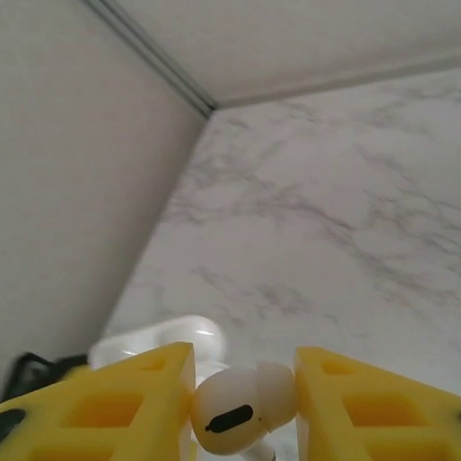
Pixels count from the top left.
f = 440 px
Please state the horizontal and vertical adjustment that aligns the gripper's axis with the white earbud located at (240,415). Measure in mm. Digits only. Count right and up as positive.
[-1, -2]
